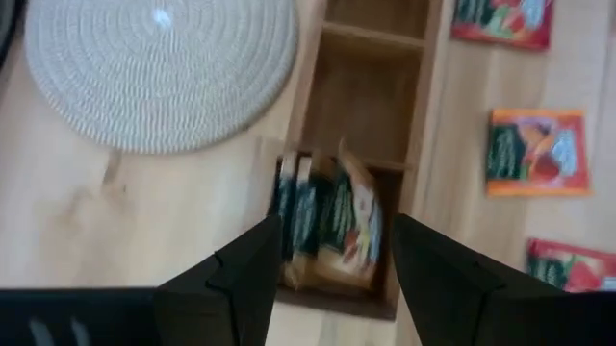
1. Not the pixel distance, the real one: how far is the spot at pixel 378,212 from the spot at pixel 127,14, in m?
0.228
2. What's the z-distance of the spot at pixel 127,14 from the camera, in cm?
22.7
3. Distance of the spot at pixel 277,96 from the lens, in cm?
22.9
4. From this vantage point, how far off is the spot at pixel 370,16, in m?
0.232
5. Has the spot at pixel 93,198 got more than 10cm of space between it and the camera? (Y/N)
Y
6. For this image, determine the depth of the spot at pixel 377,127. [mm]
224
